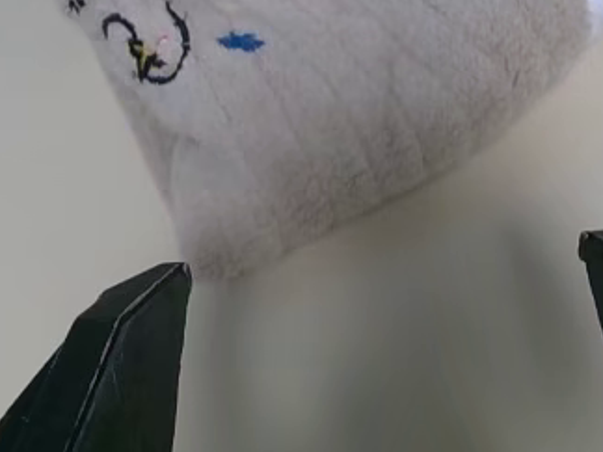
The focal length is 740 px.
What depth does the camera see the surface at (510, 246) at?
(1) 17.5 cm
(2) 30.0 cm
(1)
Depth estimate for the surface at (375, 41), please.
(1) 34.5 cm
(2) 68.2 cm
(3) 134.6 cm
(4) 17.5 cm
(4)
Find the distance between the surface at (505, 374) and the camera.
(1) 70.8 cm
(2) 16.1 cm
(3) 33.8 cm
(2)
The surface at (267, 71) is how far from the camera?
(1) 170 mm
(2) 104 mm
(1)
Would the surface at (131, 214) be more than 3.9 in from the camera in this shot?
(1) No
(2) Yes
(2)
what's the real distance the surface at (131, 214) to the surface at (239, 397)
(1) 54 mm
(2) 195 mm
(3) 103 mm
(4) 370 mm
(1)
